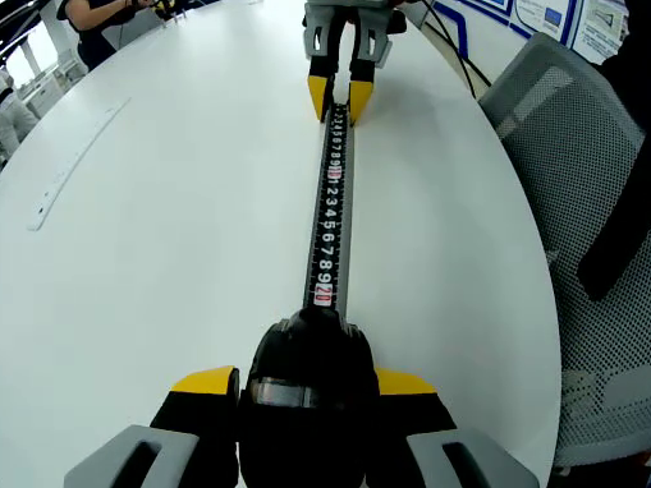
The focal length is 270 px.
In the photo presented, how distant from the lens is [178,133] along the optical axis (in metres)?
0.273

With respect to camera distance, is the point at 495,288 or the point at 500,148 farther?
the point at 500,148

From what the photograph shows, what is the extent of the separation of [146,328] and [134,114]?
1.173ft

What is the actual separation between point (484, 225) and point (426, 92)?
0.220 metres

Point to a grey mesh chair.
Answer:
[609, 267]

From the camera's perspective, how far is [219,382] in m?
0.086

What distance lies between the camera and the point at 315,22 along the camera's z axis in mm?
204

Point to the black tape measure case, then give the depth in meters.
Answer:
(299,403), 0.075 meters

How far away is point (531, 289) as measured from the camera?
0.583ft

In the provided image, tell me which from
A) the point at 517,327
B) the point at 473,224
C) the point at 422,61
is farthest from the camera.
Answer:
the point at 422,61

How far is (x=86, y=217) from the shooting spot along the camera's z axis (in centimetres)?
21.5

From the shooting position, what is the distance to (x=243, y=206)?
0.701 ft

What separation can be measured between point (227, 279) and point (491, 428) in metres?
0.222

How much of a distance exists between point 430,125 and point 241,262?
0.249 meters

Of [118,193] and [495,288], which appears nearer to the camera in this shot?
[495,288]

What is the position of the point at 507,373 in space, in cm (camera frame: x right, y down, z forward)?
(13.4, 9.4, 14.8)

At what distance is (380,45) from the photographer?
20.4cm

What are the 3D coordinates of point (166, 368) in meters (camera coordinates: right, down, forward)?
(-0.108, 0.086, 0.148)

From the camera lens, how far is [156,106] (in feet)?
1.047
